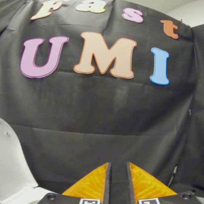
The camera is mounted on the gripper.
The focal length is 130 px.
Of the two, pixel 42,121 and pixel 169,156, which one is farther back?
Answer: Pixel 169,156
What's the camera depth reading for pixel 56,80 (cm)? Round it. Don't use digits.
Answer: Sixty-eight centimetres
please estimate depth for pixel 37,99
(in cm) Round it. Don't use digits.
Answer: Sixty-six centimetres
